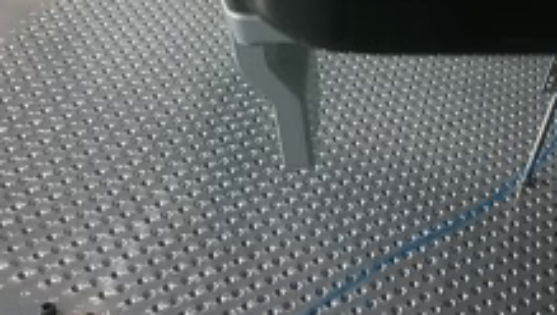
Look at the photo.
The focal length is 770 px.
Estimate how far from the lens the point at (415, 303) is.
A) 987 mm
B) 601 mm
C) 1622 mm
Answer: B
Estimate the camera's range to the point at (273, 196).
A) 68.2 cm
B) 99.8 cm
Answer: A
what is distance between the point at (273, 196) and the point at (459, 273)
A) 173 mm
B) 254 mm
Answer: A
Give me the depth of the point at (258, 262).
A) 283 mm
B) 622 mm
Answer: B
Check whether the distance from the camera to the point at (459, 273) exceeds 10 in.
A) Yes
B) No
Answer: A
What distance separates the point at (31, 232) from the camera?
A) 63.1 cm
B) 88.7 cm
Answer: A
